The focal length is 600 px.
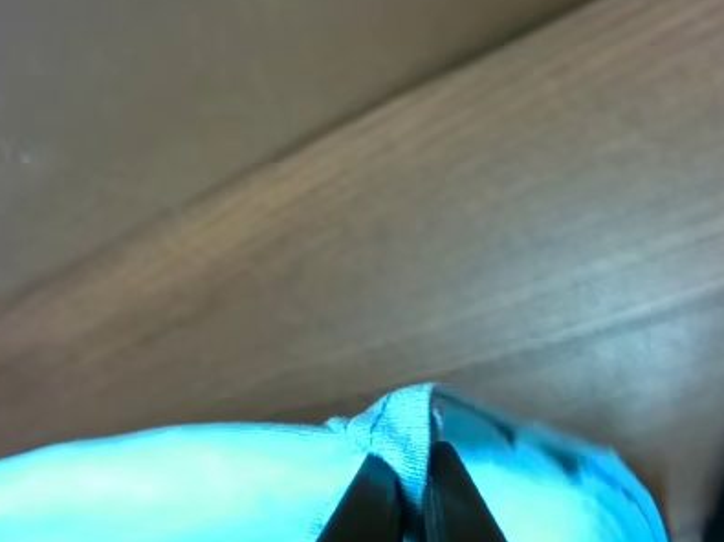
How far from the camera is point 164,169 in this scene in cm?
36.3

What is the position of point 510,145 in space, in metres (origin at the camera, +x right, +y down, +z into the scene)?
(0.079, -0.067, 0.308)

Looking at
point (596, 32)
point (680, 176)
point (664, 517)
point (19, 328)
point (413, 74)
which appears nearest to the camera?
point (664, 517)

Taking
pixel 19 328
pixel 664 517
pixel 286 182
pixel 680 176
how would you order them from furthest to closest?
pixel 19 328 → pixel 286 182 → pixel 680 176 → pixel 664 517

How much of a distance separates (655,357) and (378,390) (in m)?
0.138

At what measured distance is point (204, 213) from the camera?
39.5cm

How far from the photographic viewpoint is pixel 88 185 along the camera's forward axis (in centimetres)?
35.5

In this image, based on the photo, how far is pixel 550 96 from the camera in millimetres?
303

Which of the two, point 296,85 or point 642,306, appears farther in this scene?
point 296,85

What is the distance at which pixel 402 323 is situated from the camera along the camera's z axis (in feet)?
1.041

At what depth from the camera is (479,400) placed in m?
0.291

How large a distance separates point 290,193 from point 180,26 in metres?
0.127

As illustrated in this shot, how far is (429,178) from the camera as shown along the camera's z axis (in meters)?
0.326

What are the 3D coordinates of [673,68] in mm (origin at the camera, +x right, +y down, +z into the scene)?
(153, -99, 276)

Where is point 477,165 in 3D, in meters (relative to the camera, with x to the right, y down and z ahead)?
(0.062, -0.057, 0.314)

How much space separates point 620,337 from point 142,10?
25.0cm

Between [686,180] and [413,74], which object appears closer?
[686,180]

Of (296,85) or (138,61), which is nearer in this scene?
(138,61)

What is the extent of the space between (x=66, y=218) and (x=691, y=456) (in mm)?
372

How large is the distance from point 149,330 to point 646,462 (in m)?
0.302

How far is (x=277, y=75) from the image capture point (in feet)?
1.015

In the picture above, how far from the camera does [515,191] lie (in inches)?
11.89

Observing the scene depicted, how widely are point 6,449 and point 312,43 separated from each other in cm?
35.4
